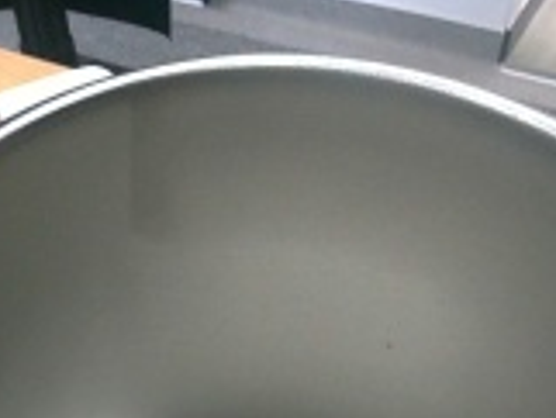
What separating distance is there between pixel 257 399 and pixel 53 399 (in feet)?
0.100

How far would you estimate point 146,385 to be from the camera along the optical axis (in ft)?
0.340

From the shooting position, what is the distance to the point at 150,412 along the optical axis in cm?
10.5

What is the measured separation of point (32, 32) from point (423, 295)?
159.4 cm

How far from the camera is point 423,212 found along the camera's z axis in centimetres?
9.7

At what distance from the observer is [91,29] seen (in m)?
1.993

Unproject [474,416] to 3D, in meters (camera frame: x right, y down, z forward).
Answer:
(0.025, 0.027, 0.098)

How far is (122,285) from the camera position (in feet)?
0.320

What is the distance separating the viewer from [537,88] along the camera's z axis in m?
1.810

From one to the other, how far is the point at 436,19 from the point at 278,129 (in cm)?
191.3

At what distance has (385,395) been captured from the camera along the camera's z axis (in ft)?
0.341

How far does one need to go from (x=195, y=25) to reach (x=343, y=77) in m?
2.074

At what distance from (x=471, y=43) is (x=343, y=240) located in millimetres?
1897

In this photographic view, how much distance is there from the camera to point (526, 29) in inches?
79.52

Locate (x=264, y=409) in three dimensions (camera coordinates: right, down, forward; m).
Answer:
(-0.002, 0.030, 0.110)

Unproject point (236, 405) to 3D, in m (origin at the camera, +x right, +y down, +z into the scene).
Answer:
(-0.006, 0.029, 0.110)

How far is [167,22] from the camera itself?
1.515m
